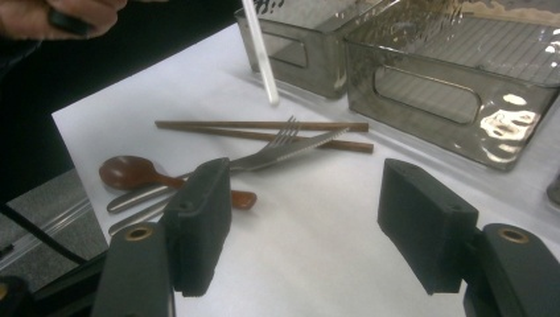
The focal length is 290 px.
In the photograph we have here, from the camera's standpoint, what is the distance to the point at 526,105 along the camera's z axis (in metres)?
0.175

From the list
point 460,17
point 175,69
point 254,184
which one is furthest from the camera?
point 175,69

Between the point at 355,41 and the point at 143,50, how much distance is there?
1103mm

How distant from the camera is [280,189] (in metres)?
0.245

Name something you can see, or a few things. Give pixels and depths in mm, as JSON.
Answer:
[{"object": "fork", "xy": [267, 152], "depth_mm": 262}, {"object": "wooden spoon", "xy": [132, 173], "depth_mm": 270}, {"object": "knife", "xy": [152, 193], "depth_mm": 260}]

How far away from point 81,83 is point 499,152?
1.282 meters

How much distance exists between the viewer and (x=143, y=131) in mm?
346

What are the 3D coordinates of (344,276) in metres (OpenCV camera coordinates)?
(0.042, 0.076, 0.185)

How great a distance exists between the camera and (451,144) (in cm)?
22.9

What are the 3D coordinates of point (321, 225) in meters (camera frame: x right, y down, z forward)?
(0.031, 0.049, 0.214)

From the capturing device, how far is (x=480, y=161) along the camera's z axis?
0.220 metres

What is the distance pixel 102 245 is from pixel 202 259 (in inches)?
48.04

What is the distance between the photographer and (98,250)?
105.3 cm

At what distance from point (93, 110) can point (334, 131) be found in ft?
1.151

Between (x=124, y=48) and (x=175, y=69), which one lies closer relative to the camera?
(x=175, y=69)

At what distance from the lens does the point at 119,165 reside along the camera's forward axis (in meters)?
0.278

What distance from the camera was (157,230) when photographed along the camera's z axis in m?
0.067
